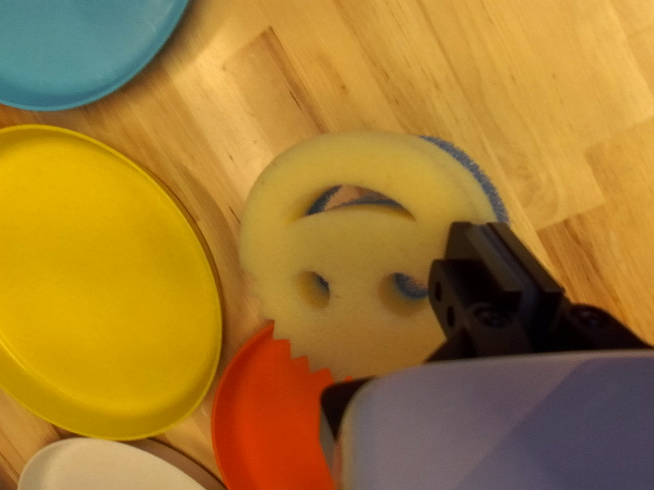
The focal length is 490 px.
How far does the red plate near (x=265, y=417) sit from point (x=406, y=451)? Answer in inches. No need to be exact. Say it as you would aloud.

twelve inches

please estimate depth for the red plate near (x=265, y=417)
Answer in inches. No need to be exact. Say it as you would aloud.

fourteen inches

What depth does the camera see point (x=47, y=137) at? Answer in inches. No need to be exact. Say it as you would aloud.

twelve inches

Does point (x=395, y=193) sit beyond the 13 inches mark from the camera?

no

Which is further into the scene, point (x=379, y=145) or point (x=69, y=130)?

point (x=69, y=130)

Determine whether point (x=279, y=410) or point (x=314, y=347) is closer to the camera.

point (x=314, y=347)

How far from the camera would you say point (x=406, y=451) is? Answer in inches. No need to be exact. Say it as you would aloud.

three inches

